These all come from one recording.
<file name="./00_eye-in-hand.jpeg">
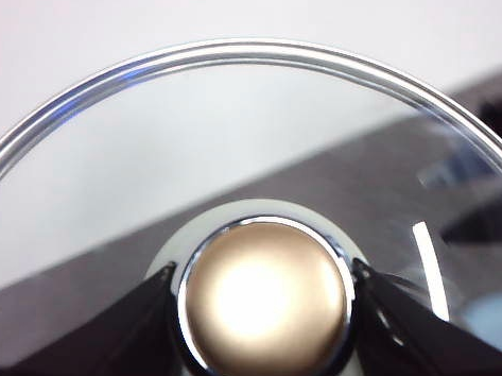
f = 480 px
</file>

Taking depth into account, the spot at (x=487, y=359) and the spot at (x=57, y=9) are 65.4 cm apart.
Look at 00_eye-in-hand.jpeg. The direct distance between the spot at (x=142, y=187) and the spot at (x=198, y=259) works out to 64.5 cm.
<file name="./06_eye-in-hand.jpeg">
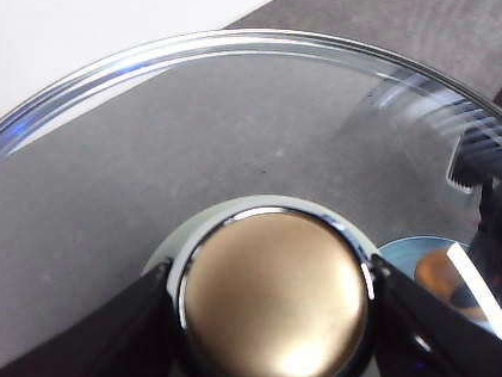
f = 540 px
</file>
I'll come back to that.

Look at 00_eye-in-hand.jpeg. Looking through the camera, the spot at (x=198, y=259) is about 10.7 cm away.
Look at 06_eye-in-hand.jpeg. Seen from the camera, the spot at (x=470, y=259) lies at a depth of 25.8 cm.
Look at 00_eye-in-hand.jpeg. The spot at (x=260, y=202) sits 12.0 cm from the camera.
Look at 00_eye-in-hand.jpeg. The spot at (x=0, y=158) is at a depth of 16.5 cm.
